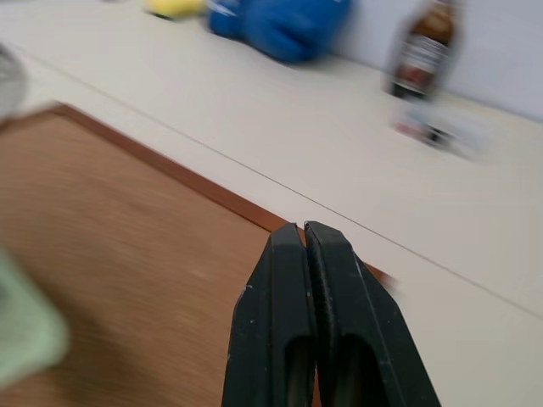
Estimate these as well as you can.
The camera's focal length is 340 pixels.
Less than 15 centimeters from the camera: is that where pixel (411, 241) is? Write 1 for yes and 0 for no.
0
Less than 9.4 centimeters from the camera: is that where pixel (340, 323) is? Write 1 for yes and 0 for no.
1
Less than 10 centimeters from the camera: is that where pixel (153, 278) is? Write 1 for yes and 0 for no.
0
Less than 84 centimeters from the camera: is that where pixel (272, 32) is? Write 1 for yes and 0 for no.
1
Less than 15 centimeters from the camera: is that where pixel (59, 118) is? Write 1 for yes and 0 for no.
0
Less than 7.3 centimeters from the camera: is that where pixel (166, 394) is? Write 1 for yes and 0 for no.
0
